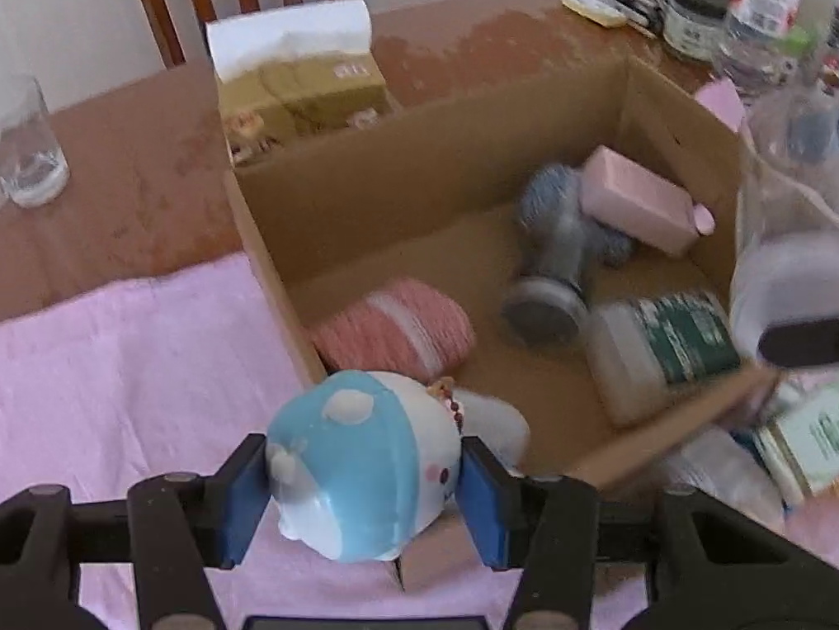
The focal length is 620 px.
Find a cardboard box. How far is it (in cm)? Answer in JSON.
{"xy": [278, 104], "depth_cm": 44.9}
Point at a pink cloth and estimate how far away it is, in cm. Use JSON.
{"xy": [126, 383], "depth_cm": 36.3}
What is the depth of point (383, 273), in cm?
40.1
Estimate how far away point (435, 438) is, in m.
0.129
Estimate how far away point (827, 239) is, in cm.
13.6
